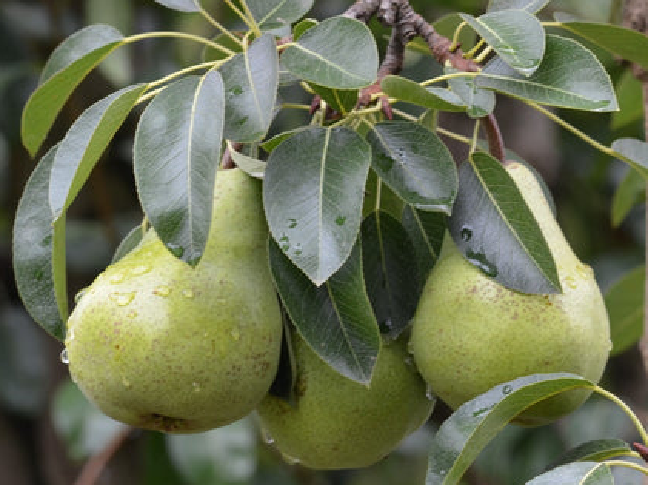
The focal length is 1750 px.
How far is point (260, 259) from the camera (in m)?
0.65
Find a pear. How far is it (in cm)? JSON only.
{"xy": [182, 324], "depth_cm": 60.9}
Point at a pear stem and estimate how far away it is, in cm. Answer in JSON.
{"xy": [494, 137], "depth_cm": 67.5}
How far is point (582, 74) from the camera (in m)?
0.62
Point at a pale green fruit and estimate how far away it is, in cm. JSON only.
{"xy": [510, 322], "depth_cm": 62.0}
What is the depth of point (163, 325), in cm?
60.6
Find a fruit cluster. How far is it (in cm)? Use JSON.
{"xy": [324, 416], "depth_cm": 64.2}
